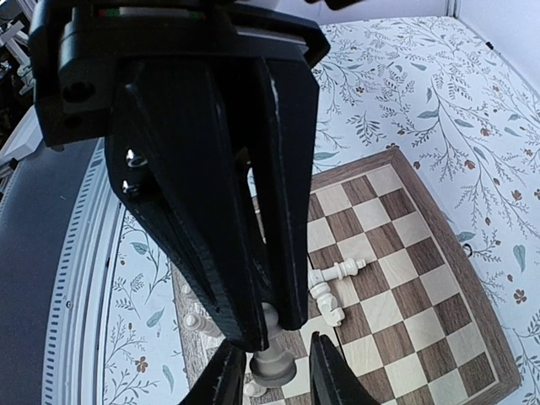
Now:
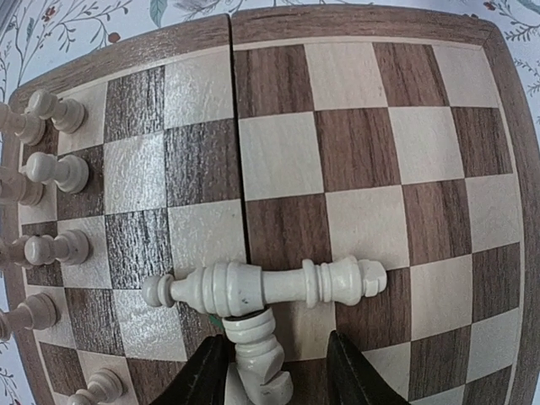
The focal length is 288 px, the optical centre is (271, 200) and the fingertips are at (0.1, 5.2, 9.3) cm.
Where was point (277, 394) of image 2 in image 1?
[337, 315]
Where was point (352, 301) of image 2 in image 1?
[355, 272]
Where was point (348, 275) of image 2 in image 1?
[350, 263]
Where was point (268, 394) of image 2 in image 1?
[334, 315]
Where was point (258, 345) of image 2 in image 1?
[324, 294]
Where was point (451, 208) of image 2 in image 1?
[389, 234]
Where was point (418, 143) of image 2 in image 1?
[368, 215]
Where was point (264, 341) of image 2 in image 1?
[326, 293]
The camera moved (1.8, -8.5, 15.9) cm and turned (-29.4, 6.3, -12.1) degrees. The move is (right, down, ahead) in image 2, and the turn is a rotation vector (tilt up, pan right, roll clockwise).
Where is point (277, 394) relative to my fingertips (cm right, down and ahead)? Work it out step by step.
Same point in image 1: (337, 315)
Lens distortion: significant, but it mostly cancels in the depth
Corrected for the turn = (337, 315) rotated by (29.4, -6.3, 12.1) degrees = (292, 169)
Parallax in y = 169 − 394 = -225 px
Pixels from centre = 169 − 200 = -31 px
Depth = (focal length × move down − pixels from centre × move ahead) / parallax = (288 × (-8.5) − (-31) × 15.9) / (-225) = (-2448 − (-492.9)) / (-225) = -1955.1 / (-225) = 8.7 cm
Right of the camera ≈ 0.2 cm
Down from the camera ≈ 6.9 cm
From the fingertips = (right, down, depth) − fingertips = (0.2, 6.9, 8.7) − (0.1, 5.2, 9.3) = (0.1, 1.7, -0.6) cm
Between the fingers? maybe
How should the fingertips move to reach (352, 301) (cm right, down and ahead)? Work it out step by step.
Same point in image 1: (355, 272)
Lens distortion: small
Corrected for the turn = (355, 272) rotated by (29.4, -6.3, 12.1) degrees = (320, 134)
Parallax in y = 134 − 301 = -167 px
Pixels from centre = 134 − 200 = -66 px
Depth = (focal length × move down − pixels from centre × move ahead) / parallax = (288 × (-8.5) − (-66) × 15.9) / (-167) = (-2448 − (-1049.4)) / (-167) = -1398.6 / (-167) = 8.4 cm
Right of the camera ≈ 2.5 cm
Down from the camera ≈ 3.1 cm
From the fingertips = (right, down, depth) − fingertips = (2.5, 3.1, 8.4) − (0.1, 5.2, 9.3) = (2.4, -2.1, -0.9) cm
Between the fingers? no
